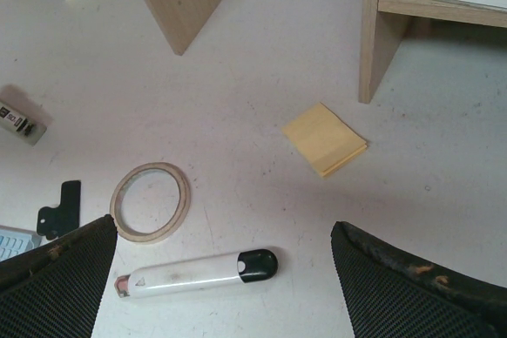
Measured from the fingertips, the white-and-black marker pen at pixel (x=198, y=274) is 179mm away.
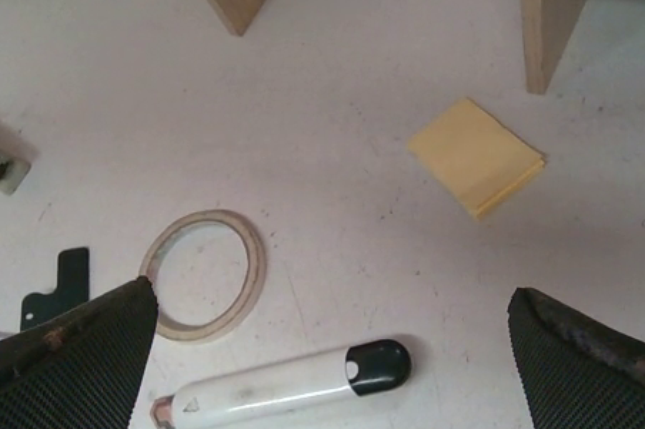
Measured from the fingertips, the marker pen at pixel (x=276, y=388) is 185mm away.
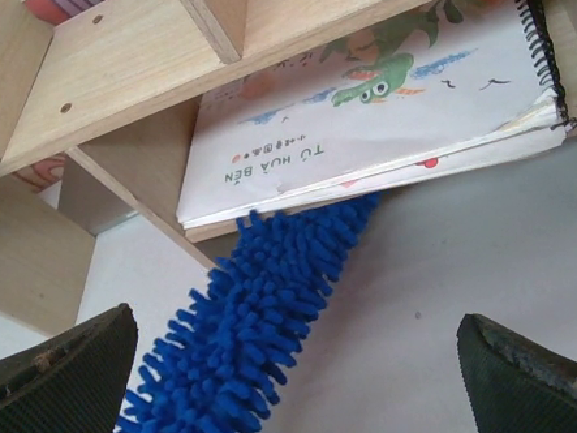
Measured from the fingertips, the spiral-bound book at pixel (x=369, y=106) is 261mm away.
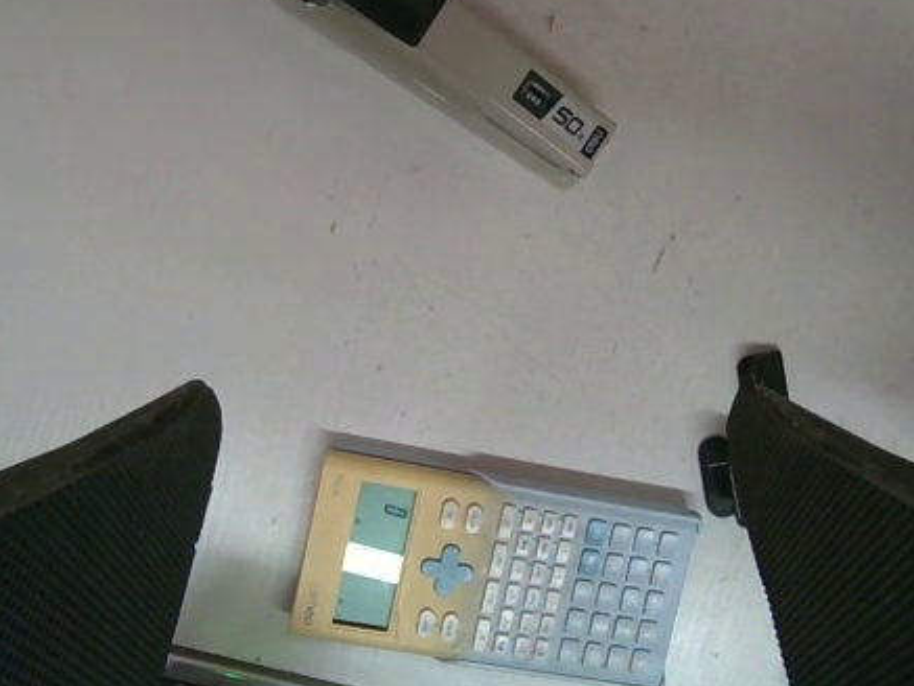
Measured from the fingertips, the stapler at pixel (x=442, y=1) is 184mm away.
